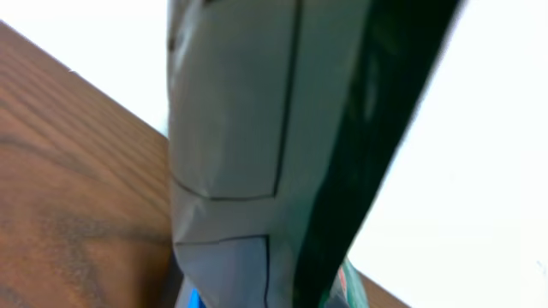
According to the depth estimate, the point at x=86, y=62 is two hundred fifteen millimetres from the camera.
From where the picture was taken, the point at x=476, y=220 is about two hundred fourteen millimetres away.
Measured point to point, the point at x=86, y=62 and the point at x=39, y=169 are ninety millimetres apart.
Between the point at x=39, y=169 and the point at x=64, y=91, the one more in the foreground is the point at x=39, y=169.
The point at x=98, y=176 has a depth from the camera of one hundred ninety-six millimetres.
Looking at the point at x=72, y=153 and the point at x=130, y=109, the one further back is the point at x=130, y=109.
